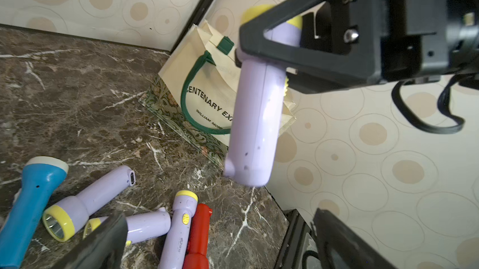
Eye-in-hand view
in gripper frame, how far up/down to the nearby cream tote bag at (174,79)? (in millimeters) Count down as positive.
45

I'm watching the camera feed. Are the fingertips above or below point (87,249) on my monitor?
Above

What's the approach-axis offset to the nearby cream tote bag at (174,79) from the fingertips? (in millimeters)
368

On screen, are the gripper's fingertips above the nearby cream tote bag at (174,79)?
No

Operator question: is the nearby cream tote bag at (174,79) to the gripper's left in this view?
Yes

